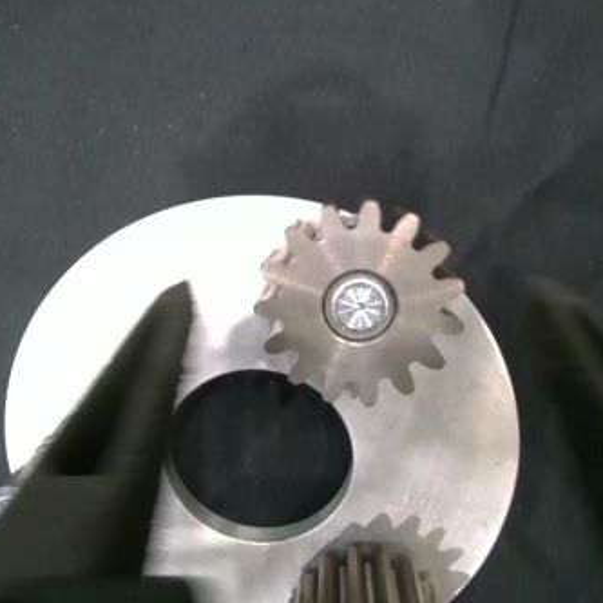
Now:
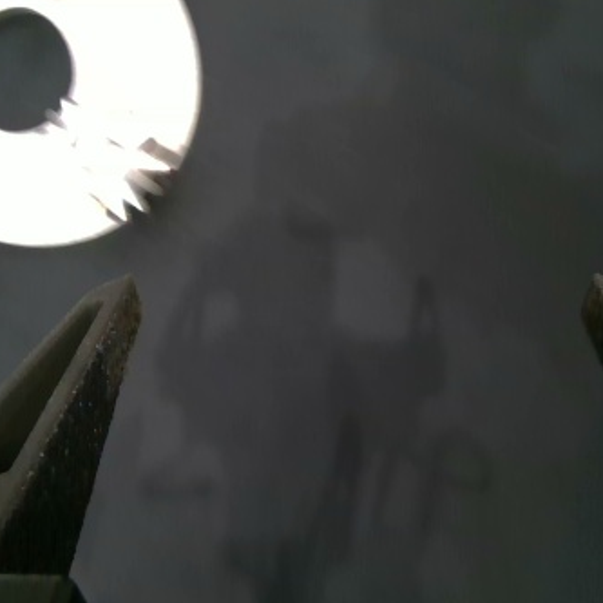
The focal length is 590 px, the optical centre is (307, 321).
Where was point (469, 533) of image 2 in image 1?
out of view
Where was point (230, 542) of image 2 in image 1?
out of view
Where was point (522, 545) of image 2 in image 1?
out of view
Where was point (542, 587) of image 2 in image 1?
out of view
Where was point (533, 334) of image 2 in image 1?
out of view
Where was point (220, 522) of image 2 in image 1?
out of view
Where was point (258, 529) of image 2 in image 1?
out of view
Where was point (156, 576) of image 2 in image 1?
out of view
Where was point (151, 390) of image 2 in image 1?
out of view
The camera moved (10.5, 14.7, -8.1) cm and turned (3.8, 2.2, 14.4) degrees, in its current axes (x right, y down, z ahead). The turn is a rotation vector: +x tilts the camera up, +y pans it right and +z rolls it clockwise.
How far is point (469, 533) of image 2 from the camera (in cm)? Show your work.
Same point in image 1: out of view, so can't triangulate
Depth by eye ≈ 28.3 cm
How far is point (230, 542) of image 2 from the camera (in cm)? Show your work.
Same point in image 1: out of view, so can't triangulate
Depth by eye ≈ 27.8 cm
